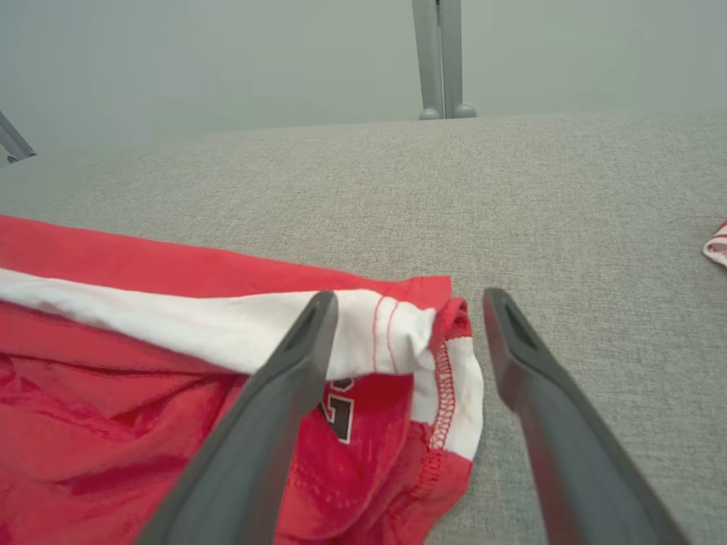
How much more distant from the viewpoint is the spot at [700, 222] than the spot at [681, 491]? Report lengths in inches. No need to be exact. 3 inches.
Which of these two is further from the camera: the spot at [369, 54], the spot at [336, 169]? The spot at [369, 54].
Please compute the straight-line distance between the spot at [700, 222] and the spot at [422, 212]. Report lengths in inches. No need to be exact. 6 inches.
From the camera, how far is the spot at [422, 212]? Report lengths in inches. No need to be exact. 9 inches.
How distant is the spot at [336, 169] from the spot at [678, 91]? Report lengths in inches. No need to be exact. 24 inches.
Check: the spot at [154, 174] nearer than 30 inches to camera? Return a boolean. True
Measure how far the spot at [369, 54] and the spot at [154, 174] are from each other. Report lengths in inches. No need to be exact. 17 inches.
